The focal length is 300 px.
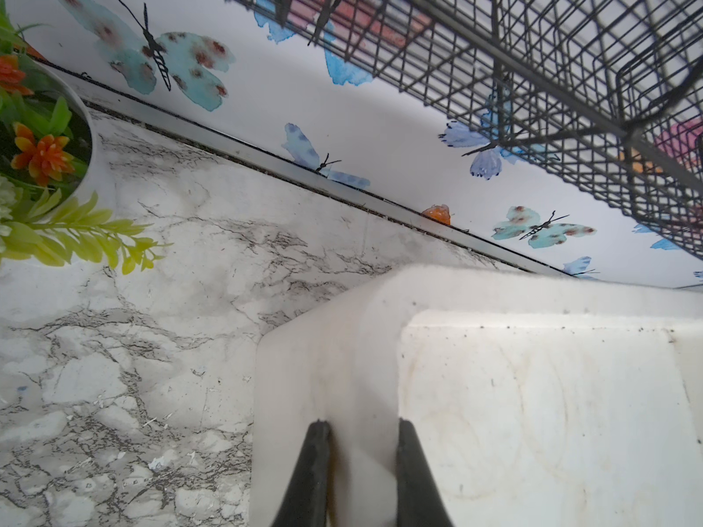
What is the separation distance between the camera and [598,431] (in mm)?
175

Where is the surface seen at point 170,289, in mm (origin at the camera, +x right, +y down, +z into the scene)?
(-188, 25, 304)

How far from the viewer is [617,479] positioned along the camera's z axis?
173 mm

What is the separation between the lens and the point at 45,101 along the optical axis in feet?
0.607

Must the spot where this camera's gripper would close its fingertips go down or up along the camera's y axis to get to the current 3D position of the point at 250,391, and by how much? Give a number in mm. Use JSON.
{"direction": "down", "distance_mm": 77}

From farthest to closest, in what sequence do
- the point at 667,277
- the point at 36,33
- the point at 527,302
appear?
the point at 667,277
the point at 36,33
the point at 527,302

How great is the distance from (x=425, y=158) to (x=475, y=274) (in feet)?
0.997

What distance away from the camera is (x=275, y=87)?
0.313m

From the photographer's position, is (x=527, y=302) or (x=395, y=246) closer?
(x=527, y=302)

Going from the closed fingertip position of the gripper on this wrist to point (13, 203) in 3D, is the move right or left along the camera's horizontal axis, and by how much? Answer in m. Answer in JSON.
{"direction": "left", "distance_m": 0.187}

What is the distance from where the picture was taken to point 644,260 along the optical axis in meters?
0.511

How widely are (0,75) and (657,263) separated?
0.805m

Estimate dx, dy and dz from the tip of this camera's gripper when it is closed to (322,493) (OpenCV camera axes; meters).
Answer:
(-0.006, 0.000, -0.024)

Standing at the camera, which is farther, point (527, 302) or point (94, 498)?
point (94, 498)

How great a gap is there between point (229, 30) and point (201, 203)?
0.160m

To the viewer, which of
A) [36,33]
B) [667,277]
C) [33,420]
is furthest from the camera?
[667,277]

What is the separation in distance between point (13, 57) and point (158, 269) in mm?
178

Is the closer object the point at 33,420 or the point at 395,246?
the point at 33,420

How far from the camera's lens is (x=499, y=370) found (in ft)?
0.525

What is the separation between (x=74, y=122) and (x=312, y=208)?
23.6 cm

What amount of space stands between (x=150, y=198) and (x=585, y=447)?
1.355 feet

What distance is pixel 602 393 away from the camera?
0.184 metres

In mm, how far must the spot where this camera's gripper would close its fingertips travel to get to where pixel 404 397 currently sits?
54

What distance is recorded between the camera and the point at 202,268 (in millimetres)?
321

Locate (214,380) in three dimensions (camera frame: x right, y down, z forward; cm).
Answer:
(-14.2, 11.4, 30.2)

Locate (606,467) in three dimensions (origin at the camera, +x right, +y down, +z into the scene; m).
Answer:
(0.149, 0.111, 0.172)

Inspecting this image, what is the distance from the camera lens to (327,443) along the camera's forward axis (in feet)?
0.290
